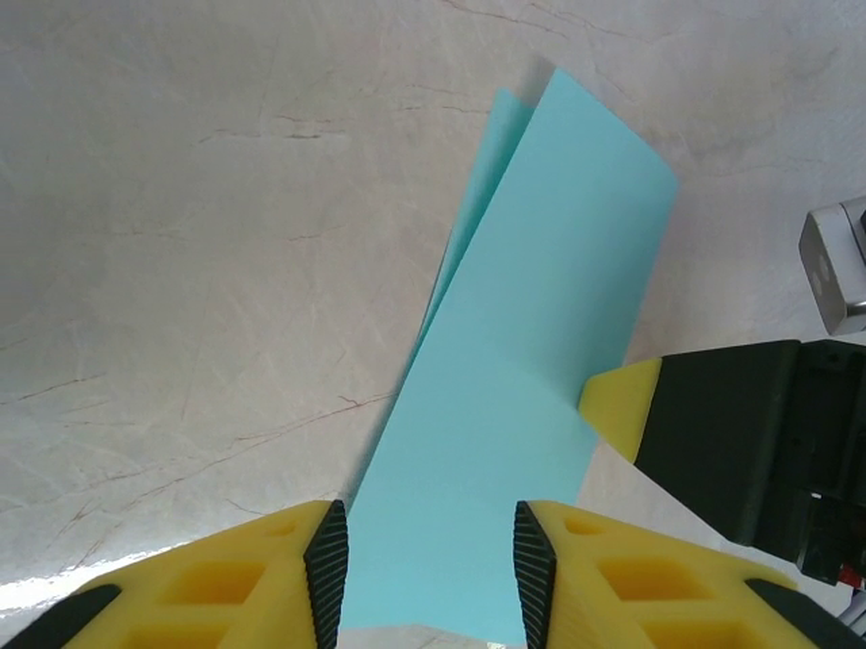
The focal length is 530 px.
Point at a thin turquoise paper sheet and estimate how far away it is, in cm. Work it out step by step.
Position in the image: (485, 433)
Edge pixels: (420, 622), (607, 110)
Size in the image = √((607 - 420)² + (622 - 110)²) = 545 px
Real size ≈ 21.2 cm
Distance from the camera = focal length · real size / size in the image = 530 · 21.2 / 545 = 20.6 cm
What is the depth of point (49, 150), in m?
0.113
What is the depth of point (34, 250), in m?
0.114
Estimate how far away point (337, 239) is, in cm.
15.5
